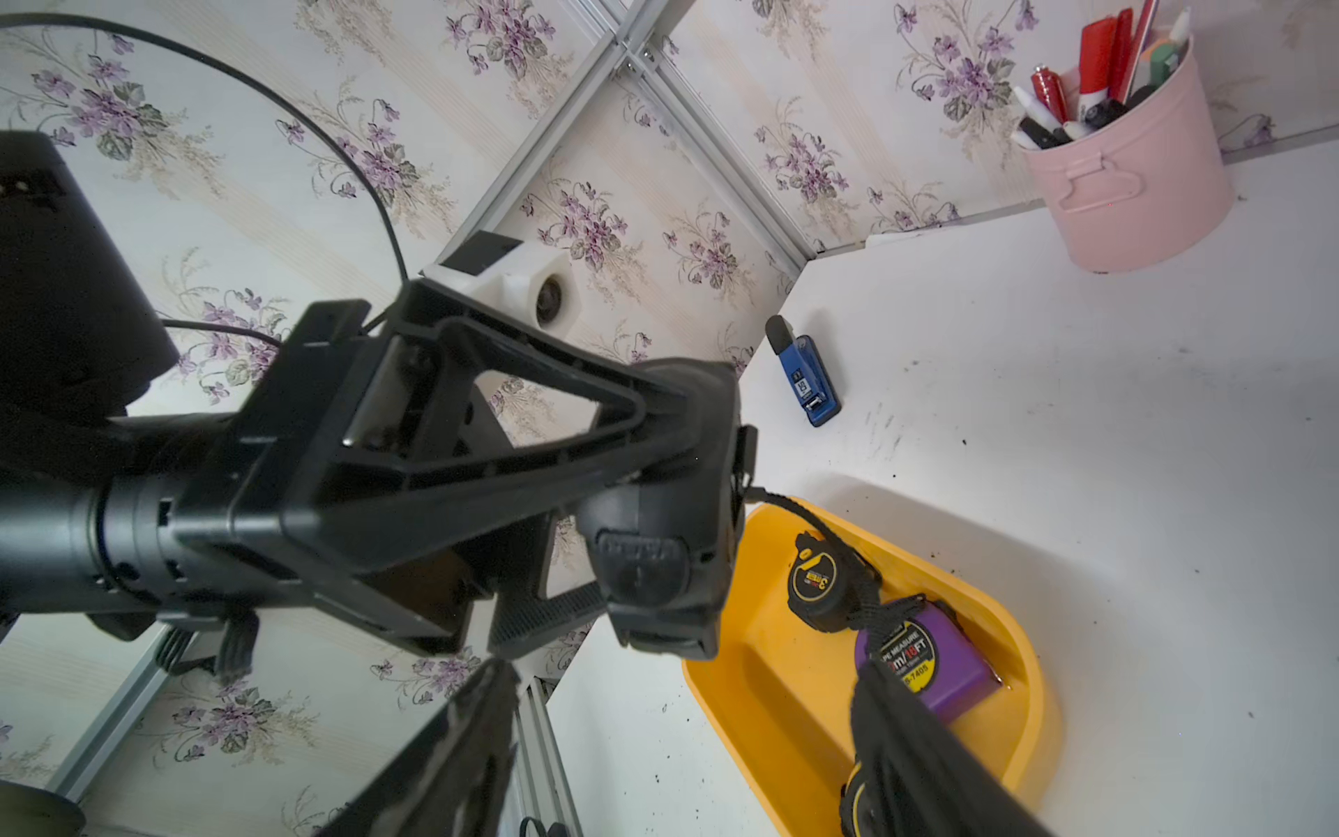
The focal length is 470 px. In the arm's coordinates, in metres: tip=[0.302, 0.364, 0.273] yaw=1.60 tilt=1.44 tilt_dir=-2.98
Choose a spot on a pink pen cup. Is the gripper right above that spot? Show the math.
Pink pen cup: at (1131, 183)
Going straight down, the gripper lands: below the picture
Error right in the picture ≈ 0.230 m
Error up in the picture ≈ 0.288 m
Picture right, in the arm's axes = (cos(yaw), sin(yaw)) = (cos(1.60), sin(1.60)) = (-0.029, 1.000)
Picture up, in the arm's axes = (-sin(yaw), cos(yaw)) = (-1.000, -0.029)
Move = error right × picture right + error up × picture up = 0.230 × (-0.029, 1.000) + 0.288 × (-1.000, -0.029) = (-0.295, 0.222) m
Goal = tip + move = (0.302, 0.364) + (-0.295, 0.222) = (0.007, 0.586) m
Length of the move = √((-0.295)² + 0.222²) = 0.369 m
Lined up (within 0.02 m)? 0.369 ≥ 0.02, so no
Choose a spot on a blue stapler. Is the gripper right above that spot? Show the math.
Blue stapler: at (807, 378)
Going straight down, the gripper lands: below the picture
Error right in the picture ≈ -0.025 m
Error up in the picture ≈ 0.380 m
Picture right, in the arm's axes = (cos(yaw), sin(yaw)) = (cos(1.60), sin(1.60)) = (-0.029, 1.000)
Picture up, in the arm's axes = (-sin(yaw), cos(yaw)) = (-1.000, -0.029)
Move = error right × picture right + error up × picture up = -0.025 × (-0.029, 1.000) + 0.380 × (-1.000, -0.029) = (-0.379, -0.036) m
Goal = tip + move = (0.302, 0.364) + (-0.379, -0.036) = (-0.077, 0.328) m
Length of the move = √((-0.379)² + (-0.036)²) = 0.381 m
Lined up (within 0.02 m)? 0.381 ≥ 0.02, so no
